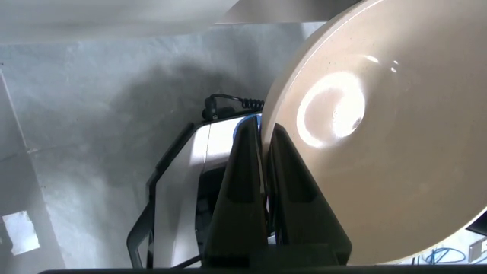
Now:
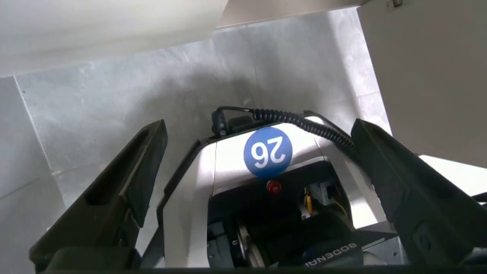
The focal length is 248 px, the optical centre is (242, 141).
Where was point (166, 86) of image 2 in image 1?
[154, 73]
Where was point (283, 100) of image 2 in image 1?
[259, 97]
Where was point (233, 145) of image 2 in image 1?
[225, 128]
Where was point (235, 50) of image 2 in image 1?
[220, 47]
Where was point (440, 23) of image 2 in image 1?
hidden
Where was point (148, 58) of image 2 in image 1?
[138, 45]
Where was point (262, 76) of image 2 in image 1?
[243, 73]
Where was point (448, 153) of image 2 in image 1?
hidden
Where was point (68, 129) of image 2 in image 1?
[49, 107]
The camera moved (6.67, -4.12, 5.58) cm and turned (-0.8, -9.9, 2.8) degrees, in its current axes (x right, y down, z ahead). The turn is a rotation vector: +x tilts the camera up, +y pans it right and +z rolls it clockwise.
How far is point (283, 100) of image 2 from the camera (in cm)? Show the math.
In image 1: (259, 97)
Lens distortion: small
With the camera's turn undone = (259, 97) rotated by (0.8, 9.9, -2.8) degrees = (301, 90)
Disparity in x = 301 - 283 = 18 px
Pixels from centre = 301 - 242 = 59 px
Depth = (focal length × move right - pixels from centre × move ahead) / disparity = (248 × 6.67 - 59 × 5.58) / 18 = (1654.16 - 329.22) / 18 = 1324.94 / 18 = 73.6 cm
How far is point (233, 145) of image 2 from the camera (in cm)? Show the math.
In image 1: (225, 128)
Lens distortion: small
With the camera's turn undone = (225, 128) rotated by (0.8, 9.9, -2.8) degrees = (267, 124)
Disparity in x = 267 - 233 = 34 px
Pixels from centre = 267 - 242 = 25 px
Depth = (focal length × move right - pixels from centre × move ahead) / disparity = (248 × 6.67 - 25 × 5.58) / 34 = (1654.16 - 139.5) / 34 = 1514.66 / 34 = 44.5 cm
